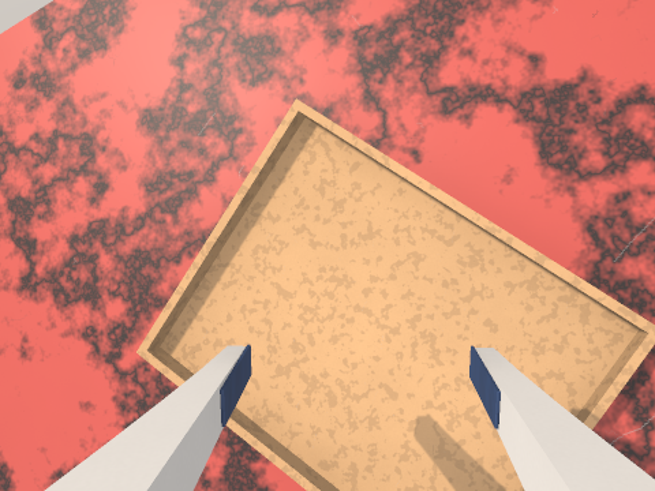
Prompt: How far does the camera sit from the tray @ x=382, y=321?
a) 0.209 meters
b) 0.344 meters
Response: a)

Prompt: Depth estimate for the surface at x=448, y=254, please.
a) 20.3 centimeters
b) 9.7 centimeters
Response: a)

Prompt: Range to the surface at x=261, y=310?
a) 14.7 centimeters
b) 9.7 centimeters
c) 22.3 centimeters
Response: c)

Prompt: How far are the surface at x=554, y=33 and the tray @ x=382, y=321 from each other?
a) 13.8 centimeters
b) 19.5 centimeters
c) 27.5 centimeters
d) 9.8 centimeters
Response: a)

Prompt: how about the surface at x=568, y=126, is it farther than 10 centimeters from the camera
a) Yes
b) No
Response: a)

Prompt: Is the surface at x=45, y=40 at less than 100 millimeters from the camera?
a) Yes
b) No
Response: b)

